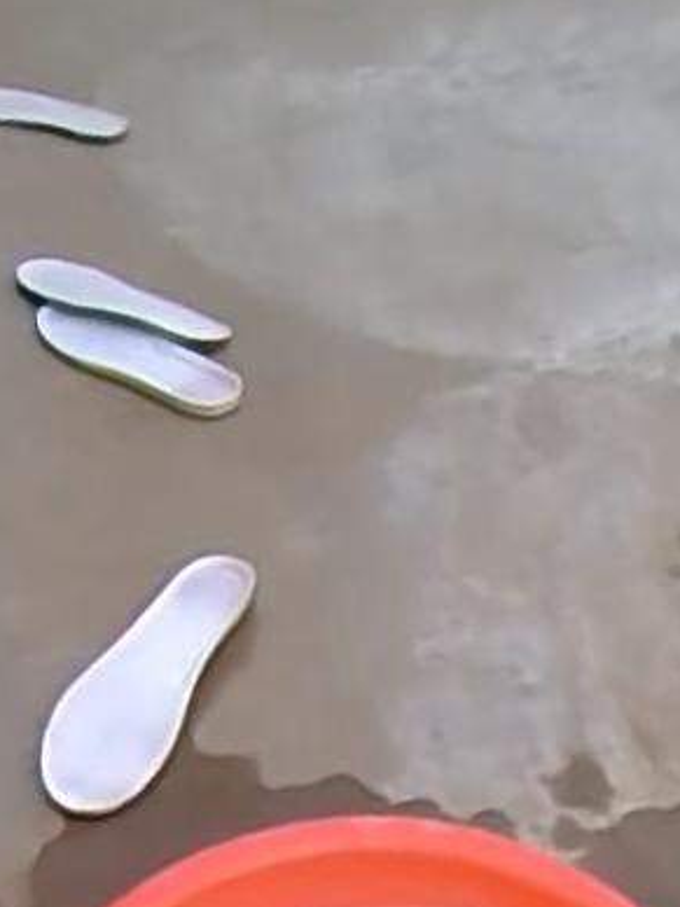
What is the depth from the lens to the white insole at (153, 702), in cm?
98.7
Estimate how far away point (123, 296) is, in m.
1.35
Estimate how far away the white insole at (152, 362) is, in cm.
130.6
